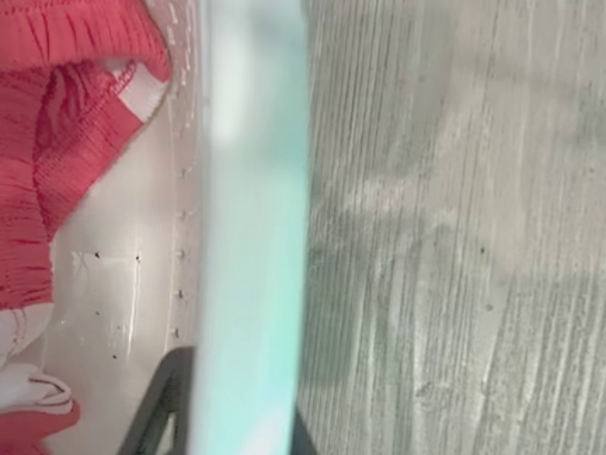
### Length of the straight line joining pixel (399, 211) and pixel (556, 169)? (Unit: inches) Roughly is fine.
about 2 in

### Please give distance of pixel (560, 431) from pixel (502, 94). (Unit: inches) Roughly is fine.
about 4 in

### Depth of pixel (556, 169) from the viewer? (Unit: inches) Roughly is fine.
about 9 in

